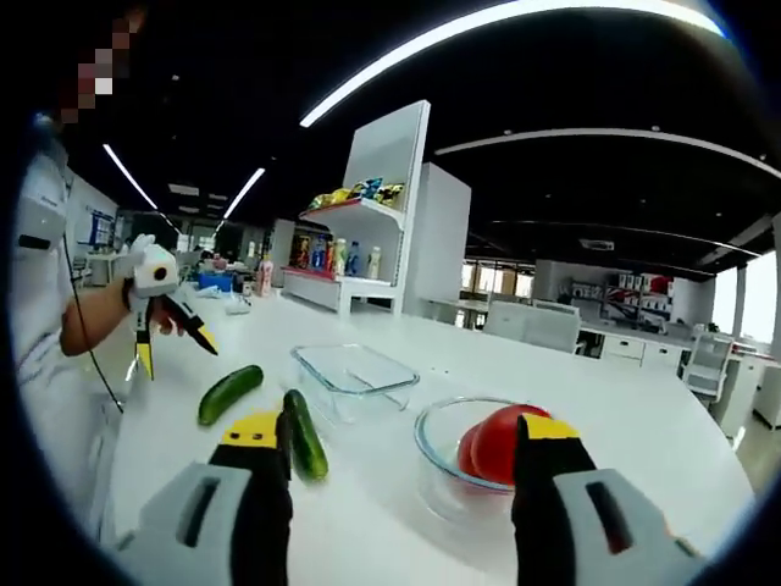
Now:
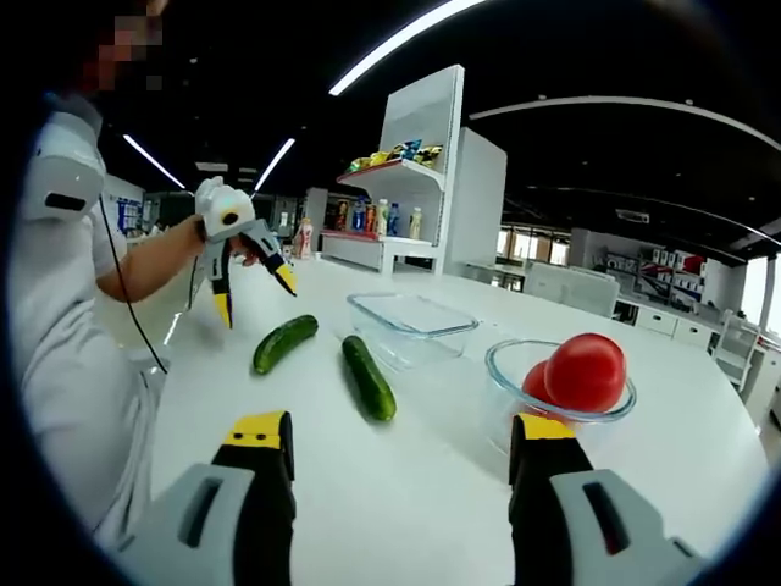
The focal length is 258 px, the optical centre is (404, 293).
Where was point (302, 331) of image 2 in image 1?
[247, 382]
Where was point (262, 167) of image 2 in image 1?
[232, 195]
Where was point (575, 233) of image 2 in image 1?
[539, 265]
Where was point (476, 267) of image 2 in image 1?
[439, 304]
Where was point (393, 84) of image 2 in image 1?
[362, 118]
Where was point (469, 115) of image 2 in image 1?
[434, 151]
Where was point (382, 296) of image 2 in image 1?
[328, 346]
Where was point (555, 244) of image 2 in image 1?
[520, 276]
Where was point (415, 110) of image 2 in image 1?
[379, 147]
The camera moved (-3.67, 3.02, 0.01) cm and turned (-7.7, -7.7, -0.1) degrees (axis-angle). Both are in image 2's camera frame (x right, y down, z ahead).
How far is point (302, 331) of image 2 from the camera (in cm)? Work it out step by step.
In image 1: (247, 382)
Lens distortion: too large to triangulate
Depth ≈ 34.5 cm
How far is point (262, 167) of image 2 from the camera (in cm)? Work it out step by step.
In image 1: (232, 195)
Lens distortion: too large to triangulate
Depth ≈ 478.7 cm
